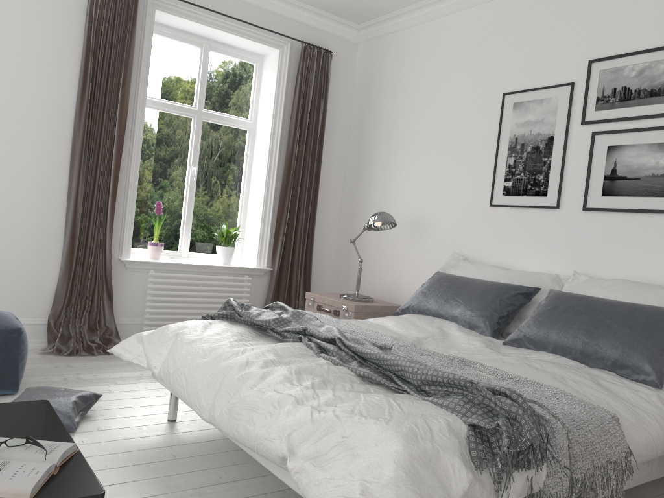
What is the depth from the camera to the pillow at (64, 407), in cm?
278.1
